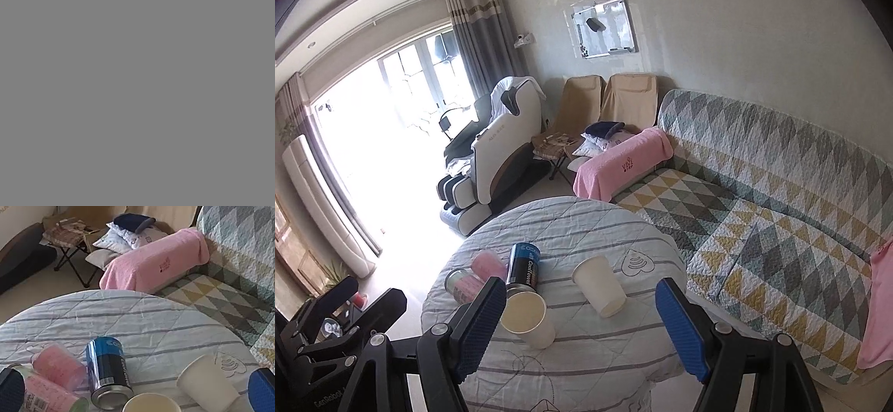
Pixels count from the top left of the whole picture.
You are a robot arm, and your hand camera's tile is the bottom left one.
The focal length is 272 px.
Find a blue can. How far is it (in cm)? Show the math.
Position in the image: (108, 372)
Edges: (88, 376), (126, 369)
Span in the image = sqrt((126 - 88)^2 + (376 - 369)^2) = 39 px
Actual span ≈ 5.9 cm
Distance = focal length * actual span / span in the image = 272 * 5.9 / 39 = 41.1 cm
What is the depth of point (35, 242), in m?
2.022
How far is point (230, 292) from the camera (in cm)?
134.2
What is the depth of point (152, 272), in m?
1.196
